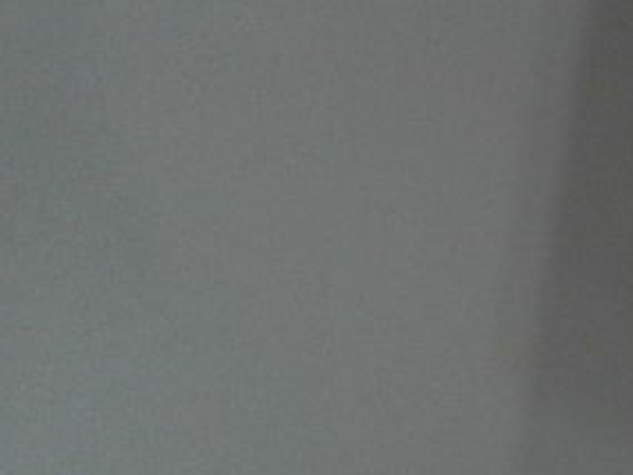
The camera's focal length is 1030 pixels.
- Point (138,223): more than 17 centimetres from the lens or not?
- yes
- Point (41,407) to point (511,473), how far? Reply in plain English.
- A string stretched from point (41,407) to point (511,473) would measure 13.2 centimetres.
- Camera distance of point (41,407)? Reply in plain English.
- Point (41,407) sits 29.4 centimetres from the camera.
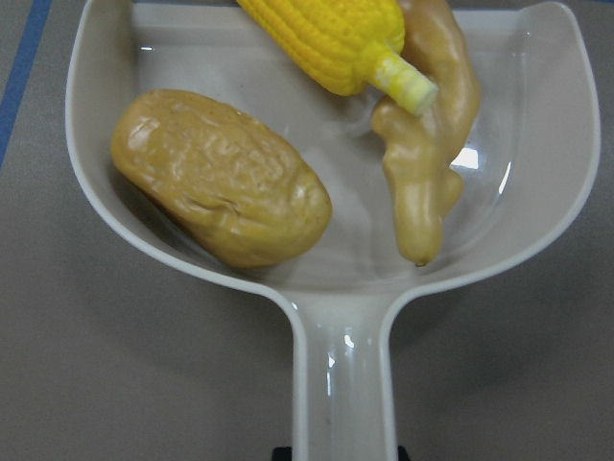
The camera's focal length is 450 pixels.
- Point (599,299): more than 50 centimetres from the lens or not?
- no
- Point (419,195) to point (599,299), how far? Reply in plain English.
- A string stretched from point (419,195) to point (599,299) would measure 10.7 centimetres.
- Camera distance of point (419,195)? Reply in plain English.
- Point (419,195) sits 18.4 centimetres from the camera.
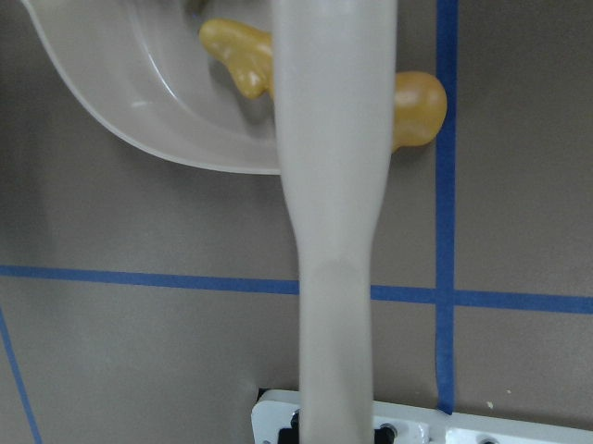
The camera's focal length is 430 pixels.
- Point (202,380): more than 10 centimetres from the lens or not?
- yes
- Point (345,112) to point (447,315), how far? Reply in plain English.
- A string stretched from point (345,112) to point (447,315) would measure 17.9 centimetres.
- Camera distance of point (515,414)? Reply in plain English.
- Point (515,414) sits 25.9 centimetres from the camera.
